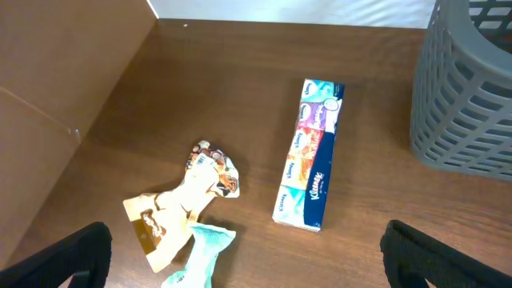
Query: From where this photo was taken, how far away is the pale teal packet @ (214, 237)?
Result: about 42.9 cm
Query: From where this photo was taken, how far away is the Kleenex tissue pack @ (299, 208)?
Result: about 39.3 cm
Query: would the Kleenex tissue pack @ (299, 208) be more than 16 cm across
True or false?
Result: false
